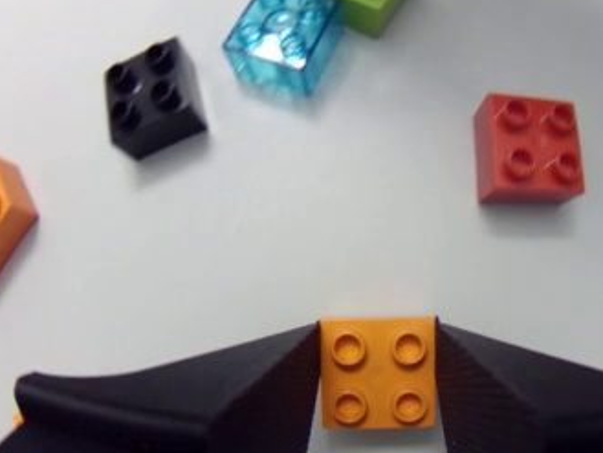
1. Depth reading at the surface at (350, 191), in centimeters?
13.4
2. what is distance of the surface at (244, 149) to the camera
Report lengths in centimeters.
14.1
3. What's the range from the camera to the orange brick @ (378, 365), in centimeters?
10.6
4. Tell me: the surface at (292, 160) or the surface at (572, 147), which is nearer the camera?
surface at (572, 147)
